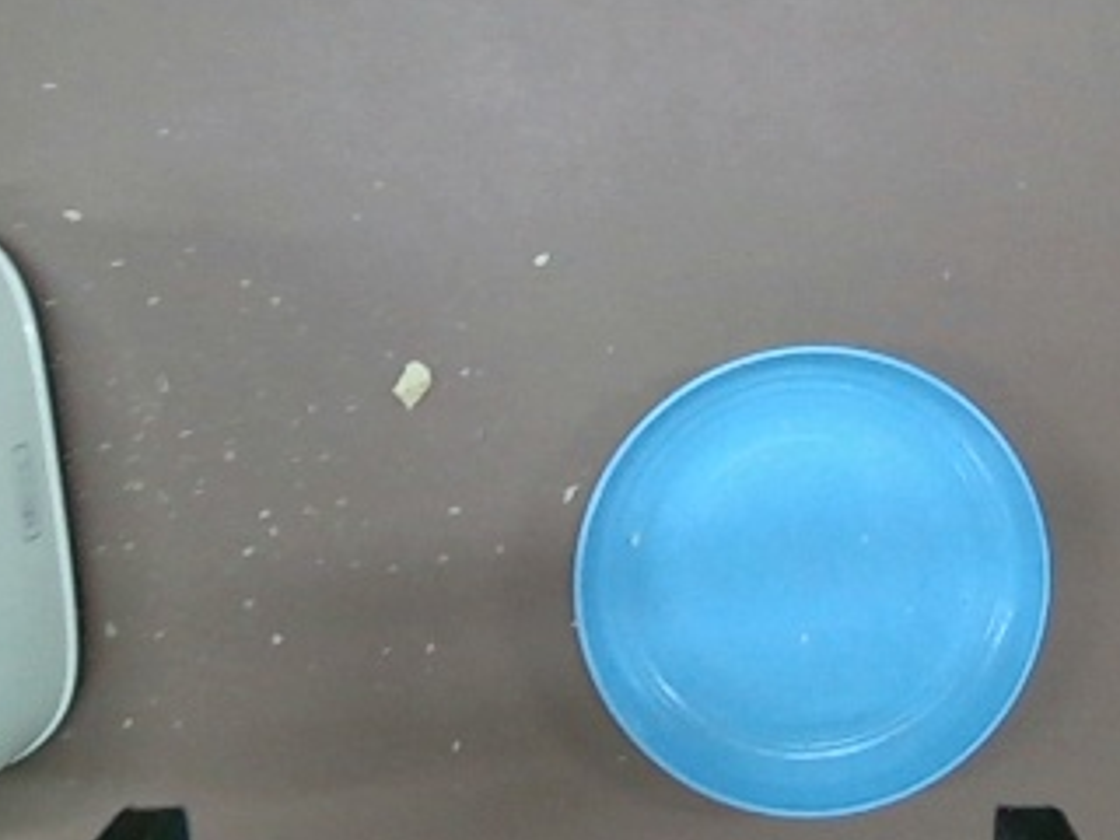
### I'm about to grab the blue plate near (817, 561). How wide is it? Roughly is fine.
0.20 m

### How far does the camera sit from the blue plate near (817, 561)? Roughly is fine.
0.58 m

